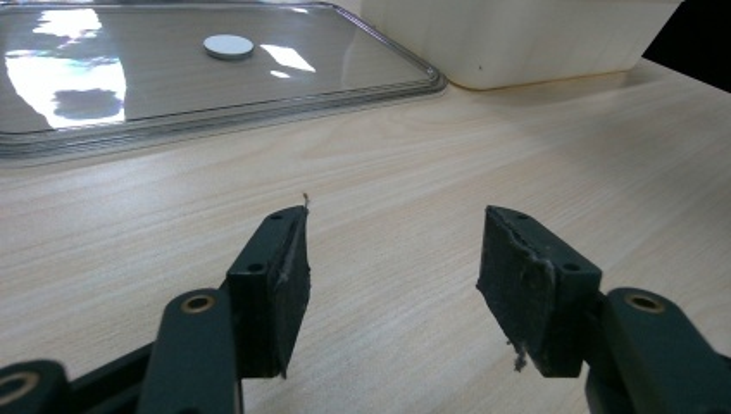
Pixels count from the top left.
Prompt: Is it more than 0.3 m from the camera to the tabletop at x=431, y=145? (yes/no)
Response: No.

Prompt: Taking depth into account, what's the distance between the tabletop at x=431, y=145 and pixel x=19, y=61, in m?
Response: 0.250 m.

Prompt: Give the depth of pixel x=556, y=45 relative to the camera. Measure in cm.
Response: 31.1 cm.

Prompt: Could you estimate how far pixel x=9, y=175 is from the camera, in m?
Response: 0.156 m.

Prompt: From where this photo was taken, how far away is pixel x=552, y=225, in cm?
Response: 20.1 cm.

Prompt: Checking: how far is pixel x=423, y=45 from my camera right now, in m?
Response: 0.317 m.

